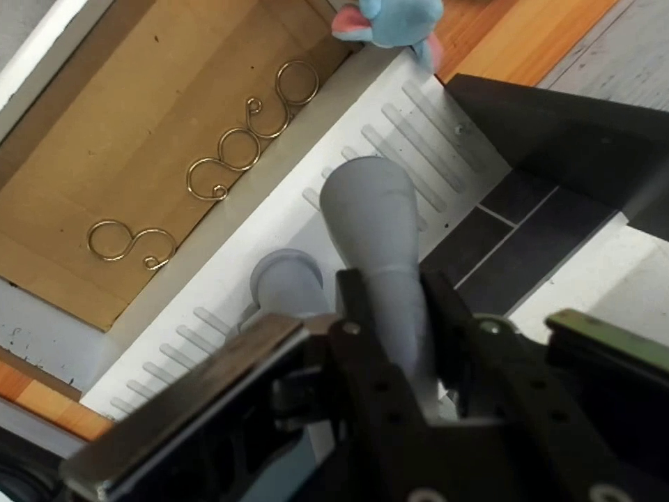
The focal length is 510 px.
Range to the point at <569, 261> (cm)? Round it. 28 centimetres.
How far does the white ribbed ledge @ <349, 131> lie from the point of view of this shot (cm)? Round it. 31 centimetres.
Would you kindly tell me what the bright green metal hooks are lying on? The metal hooks are gold or bronze coloured rather than bright green, and they lie on a brown, cardboard-like surface.
How far into the scene is the point at <160, 448>, counting from the camera (cm)? Round it. 8 centimetres.
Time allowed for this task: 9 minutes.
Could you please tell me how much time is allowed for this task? 9 minutes
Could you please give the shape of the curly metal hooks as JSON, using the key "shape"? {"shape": "S-shaped"}
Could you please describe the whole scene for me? Dark gripper parts reach in from the bottom towards a smooth grey piece with a rounded end, above a white surface with rows of slots. To the left, curly metal hooks lie on a brown, cardboard-like surface. A light blue and pink toy sits at the top, near some orange-brown wood.
